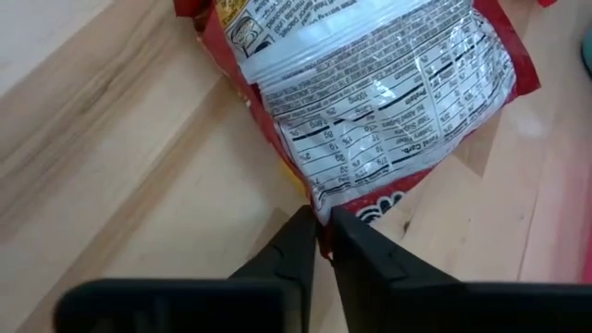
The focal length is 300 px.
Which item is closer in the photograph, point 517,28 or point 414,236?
point 414,236

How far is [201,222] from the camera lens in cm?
10.1

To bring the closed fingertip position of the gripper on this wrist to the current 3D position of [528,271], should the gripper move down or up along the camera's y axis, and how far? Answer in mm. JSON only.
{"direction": "down", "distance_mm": 37}

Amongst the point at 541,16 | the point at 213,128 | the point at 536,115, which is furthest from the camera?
the point at 541,16

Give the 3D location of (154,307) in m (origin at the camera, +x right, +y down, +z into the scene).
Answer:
(-0.016, 0.016, 0.035)

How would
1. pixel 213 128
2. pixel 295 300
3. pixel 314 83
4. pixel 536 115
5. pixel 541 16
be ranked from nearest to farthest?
pixel 295 300 < pixel 314 83 < pixel 213 128 < pixel 536 115 < pixel 541 16

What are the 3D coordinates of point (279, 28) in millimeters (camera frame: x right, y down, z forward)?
(-4, -40, 85)

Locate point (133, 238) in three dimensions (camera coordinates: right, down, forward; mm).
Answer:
(-50, 22, 93)

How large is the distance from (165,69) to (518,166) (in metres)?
0.190

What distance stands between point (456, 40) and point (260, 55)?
0.219ft

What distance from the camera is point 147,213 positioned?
3.76 inches

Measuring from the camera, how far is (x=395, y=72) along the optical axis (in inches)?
3.64

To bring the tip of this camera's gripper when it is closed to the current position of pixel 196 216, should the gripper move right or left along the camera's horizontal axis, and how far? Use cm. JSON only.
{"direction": "left", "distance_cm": 4.4}

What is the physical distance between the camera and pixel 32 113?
89mm

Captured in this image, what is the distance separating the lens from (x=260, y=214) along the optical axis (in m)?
0.110

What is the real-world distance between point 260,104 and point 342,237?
0.152 ft

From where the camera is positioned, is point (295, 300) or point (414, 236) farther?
point (414, 236)

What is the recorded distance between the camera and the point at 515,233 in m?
0.161

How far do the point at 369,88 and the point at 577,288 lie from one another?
0.224 feet

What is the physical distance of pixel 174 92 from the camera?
4.17 inches

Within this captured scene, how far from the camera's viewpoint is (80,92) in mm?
94

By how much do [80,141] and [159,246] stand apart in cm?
4.1

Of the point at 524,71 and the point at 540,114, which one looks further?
the point at 540,114

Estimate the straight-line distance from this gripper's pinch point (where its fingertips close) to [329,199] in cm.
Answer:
1.6

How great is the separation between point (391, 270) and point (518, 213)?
146 mm

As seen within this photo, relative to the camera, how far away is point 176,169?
101 mm

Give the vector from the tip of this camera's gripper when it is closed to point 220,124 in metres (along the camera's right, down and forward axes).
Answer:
(-0.038, -0.034, 0.001)
